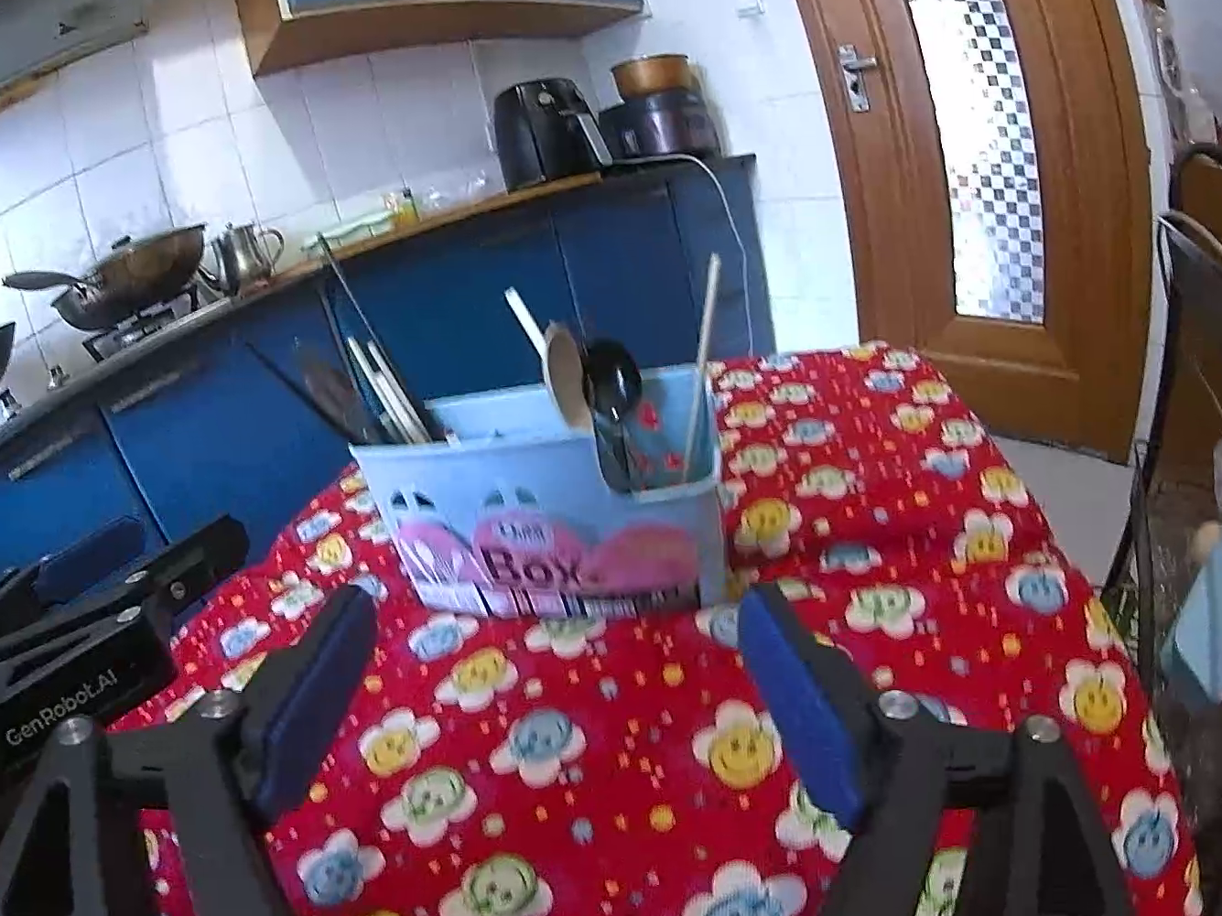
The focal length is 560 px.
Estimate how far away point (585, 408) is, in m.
0.284
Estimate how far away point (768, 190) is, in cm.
142.1
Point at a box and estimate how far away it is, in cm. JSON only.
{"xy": [509, 519], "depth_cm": 27.2}
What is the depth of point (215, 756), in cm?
5.9
